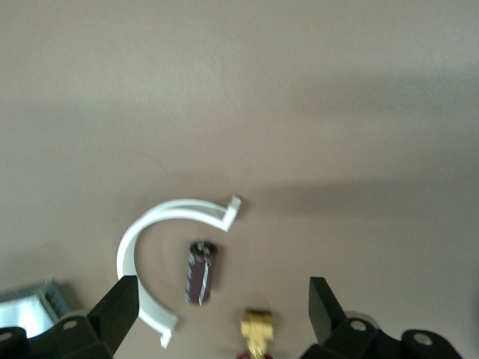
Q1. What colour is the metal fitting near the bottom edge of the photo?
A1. Brassy gold

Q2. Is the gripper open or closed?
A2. Open

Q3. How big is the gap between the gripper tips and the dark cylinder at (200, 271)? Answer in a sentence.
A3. The gap from the gripper tips to the dark cylinder at (200, 271) is around 13.5cm.

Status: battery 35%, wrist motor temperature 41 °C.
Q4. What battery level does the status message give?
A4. The battery level is 35%.

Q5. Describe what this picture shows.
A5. A black two-fingered gripper is over a plain beige surface holding a white curved plastic piece, a small dark cylinder, a brass-coloured fitting and part of a shiny boxy object at the left edge.

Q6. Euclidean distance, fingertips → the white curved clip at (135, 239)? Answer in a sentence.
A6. Measured from the fingertips, the white curved clip at (135, 239) is 18.6cm away.

